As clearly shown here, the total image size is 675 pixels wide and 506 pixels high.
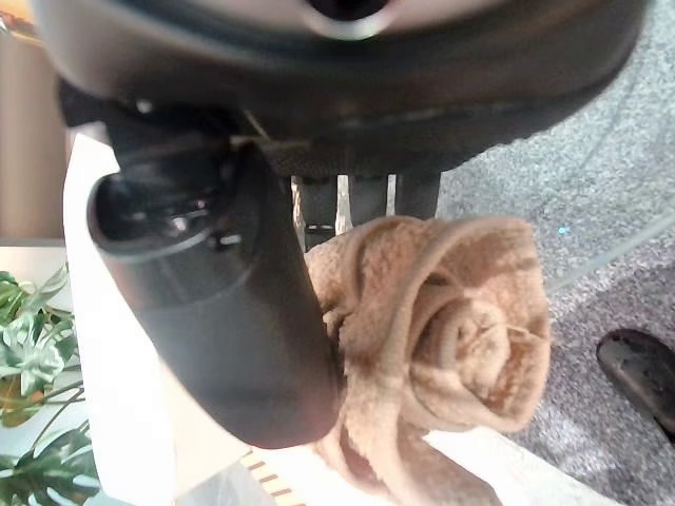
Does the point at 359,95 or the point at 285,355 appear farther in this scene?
the point at 285,355

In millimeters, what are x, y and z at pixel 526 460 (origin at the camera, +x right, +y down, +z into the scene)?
(279, 291, 464)

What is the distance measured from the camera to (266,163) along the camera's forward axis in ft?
0.205

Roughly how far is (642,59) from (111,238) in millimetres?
547

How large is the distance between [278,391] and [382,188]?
74 millimetres

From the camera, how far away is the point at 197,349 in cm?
6.5

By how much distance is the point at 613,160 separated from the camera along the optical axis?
385 millimetres

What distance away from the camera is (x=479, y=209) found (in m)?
0.489

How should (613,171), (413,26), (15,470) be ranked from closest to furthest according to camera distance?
(413,26)
(613,171)
(15,470)

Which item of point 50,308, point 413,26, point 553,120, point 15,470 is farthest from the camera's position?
point 50,308

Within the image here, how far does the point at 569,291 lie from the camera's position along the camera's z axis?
1.397 feet

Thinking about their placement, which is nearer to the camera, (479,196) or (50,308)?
(479,196)

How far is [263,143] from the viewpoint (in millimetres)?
62

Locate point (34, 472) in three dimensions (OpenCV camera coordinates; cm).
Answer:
(-72.5, 50.7, 74.2)

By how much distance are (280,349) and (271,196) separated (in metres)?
0.034

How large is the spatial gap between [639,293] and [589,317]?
0.199 ft

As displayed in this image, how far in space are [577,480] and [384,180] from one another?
0.546 m

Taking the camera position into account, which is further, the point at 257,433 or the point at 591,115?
the point at 591,115

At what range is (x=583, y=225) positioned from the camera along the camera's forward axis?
407 mm

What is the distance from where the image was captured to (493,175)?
47.4 centimetres

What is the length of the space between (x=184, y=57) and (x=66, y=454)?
111.0cm

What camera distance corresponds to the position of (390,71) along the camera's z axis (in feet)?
0.145

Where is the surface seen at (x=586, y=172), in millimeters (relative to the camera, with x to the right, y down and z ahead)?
(317, -113, 402)
